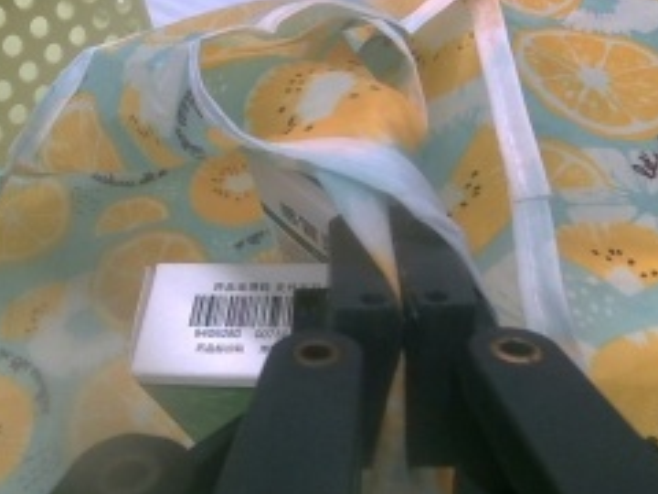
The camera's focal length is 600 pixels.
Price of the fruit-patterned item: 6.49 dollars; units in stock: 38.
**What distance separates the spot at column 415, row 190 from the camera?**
104 mm

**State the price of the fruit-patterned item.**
The fruit-patterned item costs 6.49 dollars.

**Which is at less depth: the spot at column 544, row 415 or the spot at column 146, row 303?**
The spot at column 544, row 415

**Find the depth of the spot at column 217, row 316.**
125 mm

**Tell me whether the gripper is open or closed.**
The gripper is closed, or nearly so, with its fingers close together around the strap.

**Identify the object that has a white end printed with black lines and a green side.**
It is a small box with a barcode on it.

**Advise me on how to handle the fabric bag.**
Pinch the strap firmly and lift slowly, since the cloth is soft and folds easily.

